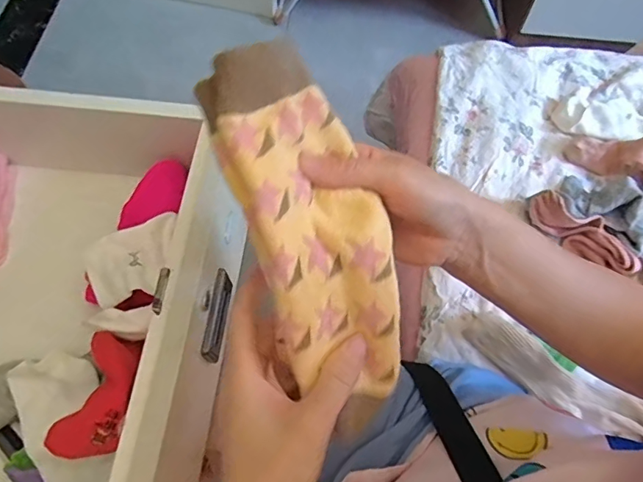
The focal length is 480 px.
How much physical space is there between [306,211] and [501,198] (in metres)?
0.500

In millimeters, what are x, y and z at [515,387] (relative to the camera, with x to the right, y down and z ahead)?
(225, 170, 555)

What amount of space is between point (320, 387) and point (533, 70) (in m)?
0.745

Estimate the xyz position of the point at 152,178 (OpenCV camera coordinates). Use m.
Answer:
(-0.178, -0.065, 0.503)

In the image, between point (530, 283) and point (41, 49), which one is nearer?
point (530, 283)

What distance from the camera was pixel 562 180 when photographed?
2.296 ft

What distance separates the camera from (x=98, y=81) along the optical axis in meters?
1.540

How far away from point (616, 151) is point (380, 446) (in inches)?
21.45

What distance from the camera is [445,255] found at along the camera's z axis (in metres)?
0.315

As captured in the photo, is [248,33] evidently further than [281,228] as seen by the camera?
Yes

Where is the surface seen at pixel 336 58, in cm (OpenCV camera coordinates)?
(5.8, -68.7, 179.9)

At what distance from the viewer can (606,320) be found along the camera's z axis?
350 mm

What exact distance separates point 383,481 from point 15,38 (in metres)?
2.037

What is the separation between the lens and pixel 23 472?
0.422 m

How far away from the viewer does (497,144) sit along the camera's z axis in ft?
2.348

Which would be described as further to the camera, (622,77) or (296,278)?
(622,77)

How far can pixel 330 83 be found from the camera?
1.844 metres

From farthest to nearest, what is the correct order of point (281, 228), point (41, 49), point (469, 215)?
point (41, 49), point (469, 215), point (281, 228)

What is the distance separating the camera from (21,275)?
0.560m

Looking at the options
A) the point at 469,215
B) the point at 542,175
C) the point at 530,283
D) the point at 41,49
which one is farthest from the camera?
the point at 41,49

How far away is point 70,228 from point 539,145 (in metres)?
0.674

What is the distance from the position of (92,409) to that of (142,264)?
0.137m

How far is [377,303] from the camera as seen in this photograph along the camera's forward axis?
0.275 meters
